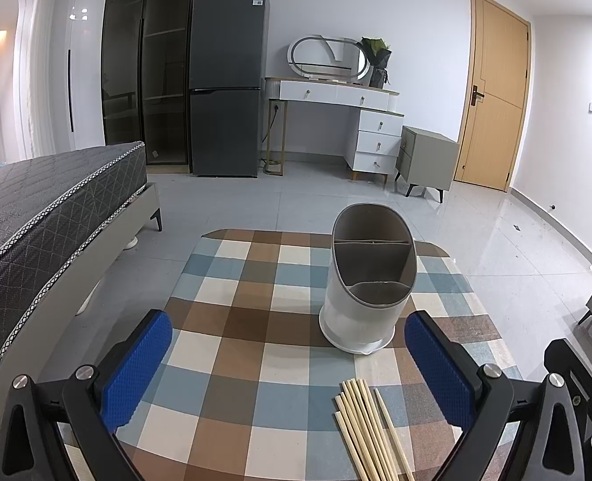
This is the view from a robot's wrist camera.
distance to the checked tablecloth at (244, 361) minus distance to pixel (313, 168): -1.9 metres.
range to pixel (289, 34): 1.8 metres.
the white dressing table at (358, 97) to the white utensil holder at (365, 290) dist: 1.7 metres.
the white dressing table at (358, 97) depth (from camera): 1.7 metres.
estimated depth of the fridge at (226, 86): 1.5 metres.
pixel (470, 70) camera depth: 1.9 metres.
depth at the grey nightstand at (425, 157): 1.7 metres.
